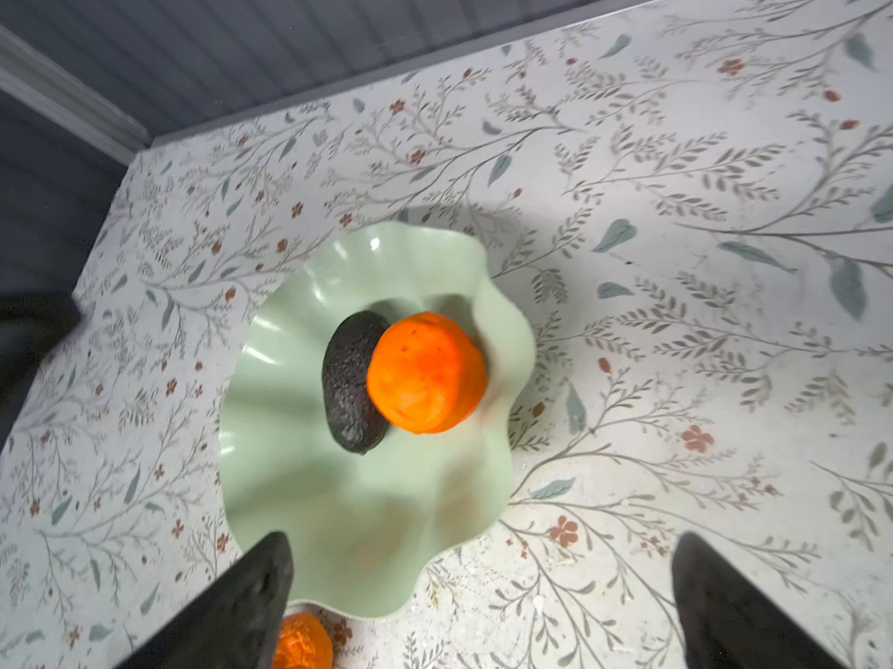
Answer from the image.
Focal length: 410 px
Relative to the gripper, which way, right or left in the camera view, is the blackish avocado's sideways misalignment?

left

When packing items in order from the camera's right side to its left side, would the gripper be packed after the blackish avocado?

no

